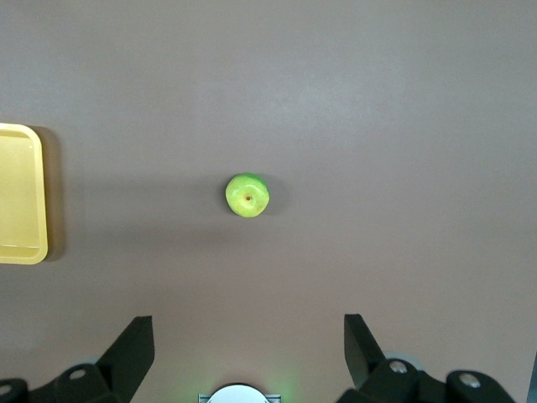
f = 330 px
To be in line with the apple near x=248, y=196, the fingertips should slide 0.024 m to the left.
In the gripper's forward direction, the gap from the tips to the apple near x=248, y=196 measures 0.421 m.
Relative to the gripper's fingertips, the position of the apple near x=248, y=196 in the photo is higher.
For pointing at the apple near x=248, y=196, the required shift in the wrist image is up.
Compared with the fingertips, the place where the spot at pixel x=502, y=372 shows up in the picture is lower.
